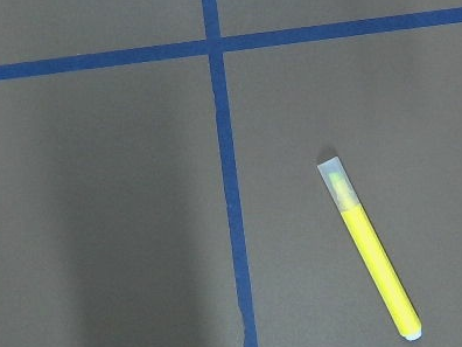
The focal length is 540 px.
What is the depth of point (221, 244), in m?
0.375
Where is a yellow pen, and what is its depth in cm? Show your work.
Position in the image: (372, 250)
Opposite edges: (326, 159), (416, 339)
Span in pixels = √((416 − 326)² + (339 − 159)²) = 201 px
Physical span ≈ 13.6 cm
Distance = focal length × physical span ÷ span in pixels = 540 × 13.6 ÷ 201 = 36.5 cm
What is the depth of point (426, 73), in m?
0.370
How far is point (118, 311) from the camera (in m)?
0.377
